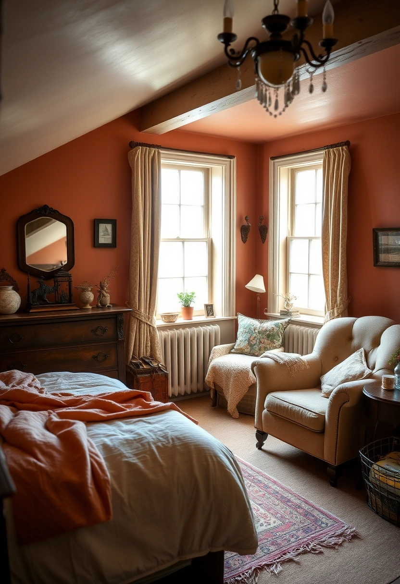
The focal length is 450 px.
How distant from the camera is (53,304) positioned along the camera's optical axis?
12.7 feet

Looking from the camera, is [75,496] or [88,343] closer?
[75,496]

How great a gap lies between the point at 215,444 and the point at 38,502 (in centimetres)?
82

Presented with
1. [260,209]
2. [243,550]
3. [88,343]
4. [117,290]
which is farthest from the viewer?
[260,209]

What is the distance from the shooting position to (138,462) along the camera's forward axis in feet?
6.34

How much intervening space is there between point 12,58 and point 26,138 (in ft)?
4.59

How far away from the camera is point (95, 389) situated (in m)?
2.78

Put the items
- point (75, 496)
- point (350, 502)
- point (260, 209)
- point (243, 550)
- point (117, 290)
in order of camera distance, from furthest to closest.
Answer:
point (260, 209), point (117, 290), point (350, 502), point (243, 550), point (75, 496)

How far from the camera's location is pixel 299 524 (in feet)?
8.83

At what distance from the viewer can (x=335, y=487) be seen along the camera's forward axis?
3.12 meters

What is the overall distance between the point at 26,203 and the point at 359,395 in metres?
3.12

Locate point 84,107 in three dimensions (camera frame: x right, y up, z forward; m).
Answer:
(-0.65, 1.05, 2.56)

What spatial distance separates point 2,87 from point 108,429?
154cm

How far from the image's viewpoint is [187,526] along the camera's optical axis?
1936mm

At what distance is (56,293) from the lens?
3.98 m

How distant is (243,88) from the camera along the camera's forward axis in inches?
117

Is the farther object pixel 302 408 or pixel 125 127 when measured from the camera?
pixel 125 127

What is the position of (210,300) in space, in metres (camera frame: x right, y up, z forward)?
(0.12, -0.10, 5.38)

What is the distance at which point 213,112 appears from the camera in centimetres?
364

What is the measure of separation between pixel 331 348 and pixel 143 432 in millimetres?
2247

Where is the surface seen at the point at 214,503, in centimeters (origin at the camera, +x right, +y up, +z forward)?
(6, -92, 198)

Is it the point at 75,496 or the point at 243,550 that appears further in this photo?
the point at 243,550

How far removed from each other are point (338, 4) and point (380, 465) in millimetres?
2659
